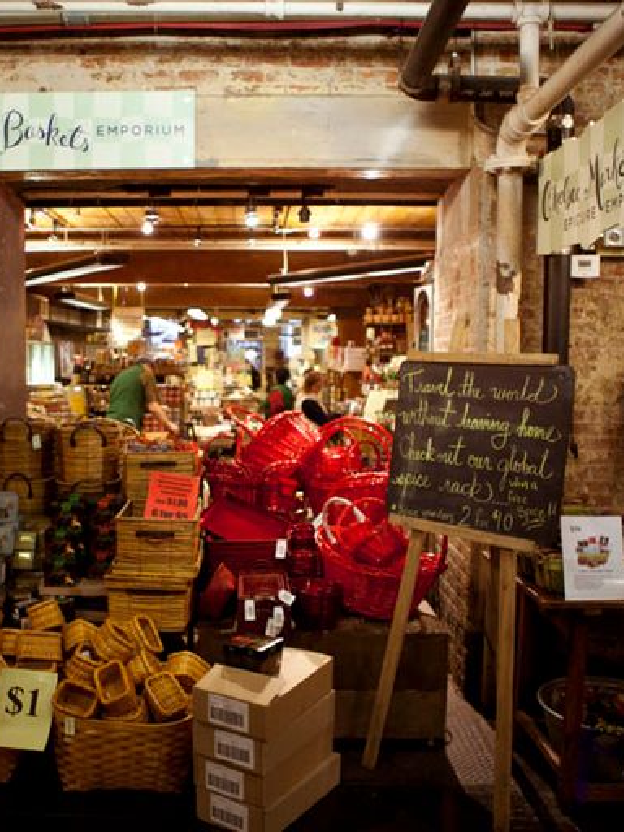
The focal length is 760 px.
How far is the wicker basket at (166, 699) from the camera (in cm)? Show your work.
Opposite edges: (163, 670), (162, 722)
Physical size ≈ 24.0 cm
Apparent size = √((163 − 162)² + (722 − 670)²) = 52 px
Depth = focal length × physical size / apparent size = 760 × 24.0 / 52 = 350.8 cm
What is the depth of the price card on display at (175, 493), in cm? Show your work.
Opposite edges: (145, 499), (201, 499)
Physical size ≈ 30.5 cm
Apparent size = 201 − 145 = 56 px
Depth = focal length × physical size / apparent size = 760 × 30.5 / 56 = 413.9 cm
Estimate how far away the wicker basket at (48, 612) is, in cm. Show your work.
Opposite edges: (25, 618), (66, 618)
Physical size ≈ 21.5 cm
Apparent size = 66 − 25 = 41 px
Depth = focal length × physical size / apparent size = 760 × 21.5 / 41 = 398.5 cm
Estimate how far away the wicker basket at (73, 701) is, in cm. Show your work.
Opposite edges: (54, 699), (98, 699)
Physical size ≈ 20.5 cm
Apparent size = 98 − 54 = 44 px
Depth = focal length × physical size / apparent size = 760 × 20.5 / 44 = 354.1 cm
